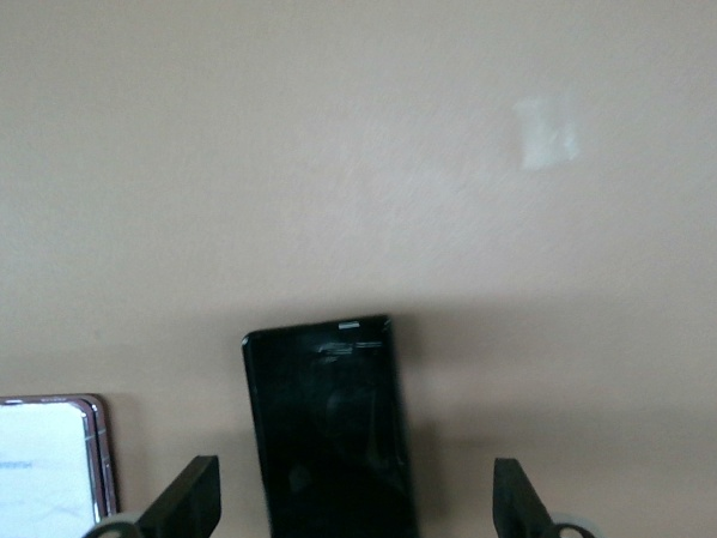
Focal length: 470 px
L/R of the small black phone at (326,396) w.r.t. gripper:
left
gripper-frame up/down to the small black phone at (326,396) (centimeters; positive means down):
-1.3
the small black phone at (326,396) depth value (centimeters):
20.7
